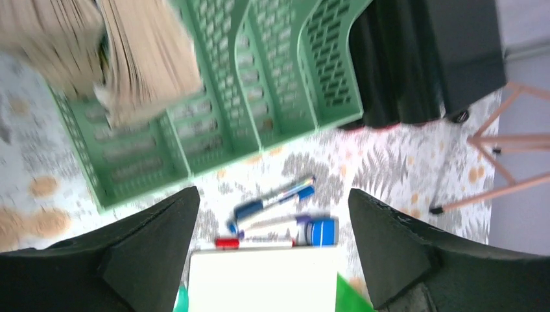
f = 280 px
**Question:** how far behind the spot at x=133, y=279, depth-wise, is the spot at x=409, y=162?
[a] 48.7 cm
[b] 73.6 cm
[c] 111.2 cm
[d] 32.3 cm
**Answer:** [a] 48.7 cm

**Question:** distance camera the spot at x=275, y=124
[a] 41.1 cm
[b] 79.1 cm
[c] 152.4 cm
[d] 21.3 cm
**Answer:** [a] 41.1 cm

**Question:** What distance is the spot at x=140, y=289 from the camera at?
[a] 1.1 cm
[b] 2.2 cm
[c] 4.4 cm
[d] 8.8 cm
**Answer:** [d] 8.8 cm

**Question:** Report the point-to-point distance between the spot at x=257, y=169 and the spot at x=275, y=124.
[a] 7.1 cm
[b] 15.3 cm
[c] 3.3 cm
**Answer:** [a] 7.1 cm

